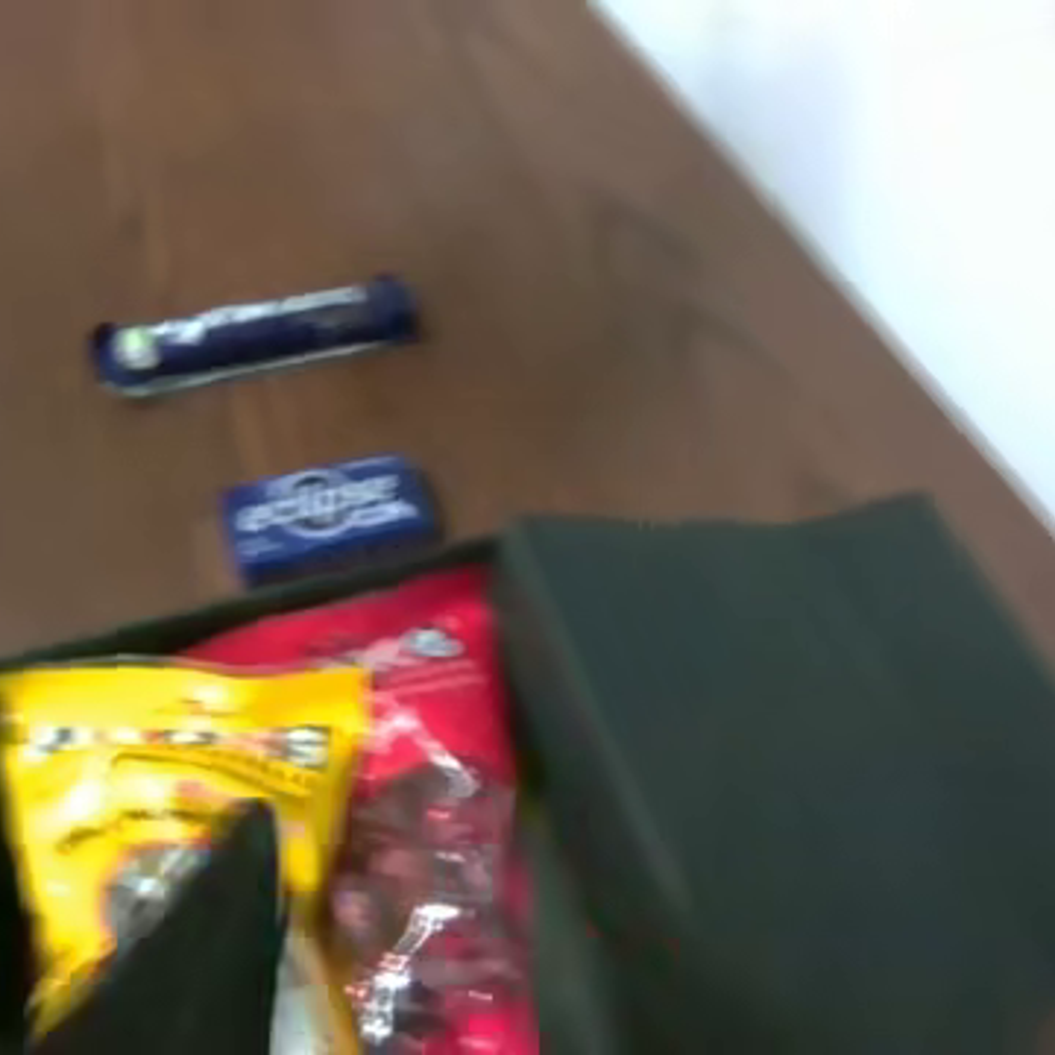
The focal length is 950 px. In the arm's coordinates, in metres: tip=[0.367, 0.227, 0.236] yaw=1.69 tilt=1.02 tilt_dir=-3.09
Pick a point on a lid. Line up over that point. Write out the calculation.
Lid: at (792, 766)
Spot straight below the gripper: below the image
Offset right in the image ≈ 0.166 m
Offset up in the image ≈ 0.092 m
Image right, in the arm's axes = (cos(yaw), sin(yaw)) = (cos(1.69), sin(1.69)) = (-0.119, 0.993)
Image up, in the arm's axes = (-sin(yaw), cos(yaw)) = (-0.993, -0.119)
Move = offset right · image right + offset up · image up = 0.166 · (-0.119, 0.993) + 0.092 · (-0.993, -0.119) = (-0.111, 0.154) m
Target = tip + move = (0.367, 0.227) + (-0.111, 0.154) = (0.256, 0.381) m
Distance to move = √((-0.111)² + 0.154²) = 0.190 m
Lined up before the move (within 0.02 m)? 0.190 ≥ 0.02, so no
